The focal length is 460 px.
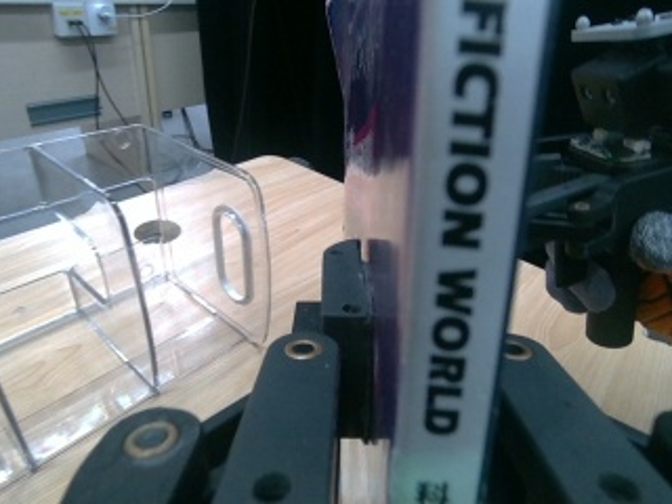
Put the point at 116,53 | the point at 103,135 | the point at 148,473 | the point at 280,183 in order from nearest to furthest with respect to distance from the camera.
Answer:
the point at 148,473, the point at 103,135, the point at 280,183, the point at 116,53

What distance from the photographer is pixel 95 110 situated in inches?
57.26

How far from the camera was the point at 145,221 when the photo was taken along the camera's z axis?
1.615 ft

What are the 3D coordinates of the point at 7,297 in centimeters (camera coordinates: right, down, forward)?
(-27.5, 3.8, 37.4)

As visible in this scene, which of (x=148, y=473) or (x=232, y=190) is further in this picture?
(x=232, y=190)

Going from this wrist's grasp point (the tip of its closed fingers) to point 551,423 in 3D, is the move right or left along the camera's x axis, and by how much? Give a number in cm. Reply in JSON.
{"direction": "right", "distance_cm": 1.9}

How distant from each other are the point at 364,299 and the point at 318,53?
63.54 inches

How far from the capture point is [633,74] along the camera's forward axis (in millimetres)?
191

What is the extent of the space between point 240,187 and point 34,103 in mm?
1371

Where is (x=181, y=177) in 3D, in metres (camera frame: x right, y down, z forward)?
(-0.114, -0.055, 0.334)

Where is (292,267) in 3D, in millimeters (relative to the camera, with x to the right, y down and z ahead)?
(-43, 16, 454)

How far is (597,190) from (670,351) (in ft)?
1.013

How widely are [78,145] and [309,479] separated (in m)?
0.348

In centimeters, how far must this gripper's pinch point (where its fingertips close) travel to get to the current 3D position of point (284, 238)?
39.1

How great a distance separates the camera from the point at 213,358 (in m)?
0.344

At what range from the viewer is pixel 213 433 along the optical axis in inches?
2.61

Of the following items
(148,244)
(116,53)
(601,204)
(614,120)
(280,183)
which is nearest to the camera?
(601,204)

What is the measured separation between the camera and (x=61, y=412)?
0.290 metres

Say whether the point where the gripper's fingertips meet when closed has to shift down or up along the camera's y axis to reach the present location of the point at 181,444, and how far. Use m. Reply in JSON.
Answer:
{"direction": "down", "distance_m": 0.018}

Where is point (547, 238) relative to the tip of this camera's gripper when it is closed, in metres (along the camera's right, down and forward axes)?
(0.079, -0.012, 0.078)

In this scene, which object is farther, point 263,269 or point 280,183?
point 280,183

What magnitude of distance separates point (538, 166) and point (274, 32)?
4.745 ft

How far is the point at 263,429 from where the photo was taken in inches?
2.27

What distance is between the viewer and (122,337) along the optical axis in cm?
33.4

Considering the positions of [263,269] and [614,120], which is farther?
[263,269]

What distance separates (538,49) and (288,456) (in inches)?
1.99

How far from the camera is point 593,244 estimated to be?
0.184m
